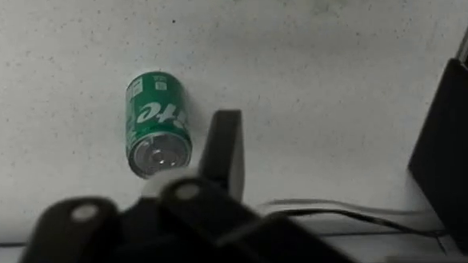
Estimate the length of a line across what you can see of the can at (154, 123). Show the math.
Physical size ≈ 5.3 cm
Edge pixels: (126, 128), (186, 119)
Apparent size = √((186 - 126)² + (128 - 119)²) = 61 px
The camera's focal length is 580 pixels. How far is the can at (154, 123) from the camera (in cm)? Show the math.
Distance = focal length × physical size / apparent size = 580 × 5.3 / 61 = 50.4 cm
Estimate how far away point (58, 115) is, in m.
0.58
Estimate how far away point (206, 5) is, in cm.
55.6
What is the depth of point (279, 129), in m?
0.66
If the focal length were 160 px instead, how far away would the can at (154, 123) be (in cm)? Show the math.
Distance = focal length × physical size / apparent size = 160 × 5.3 / 61 = 13.9 cm
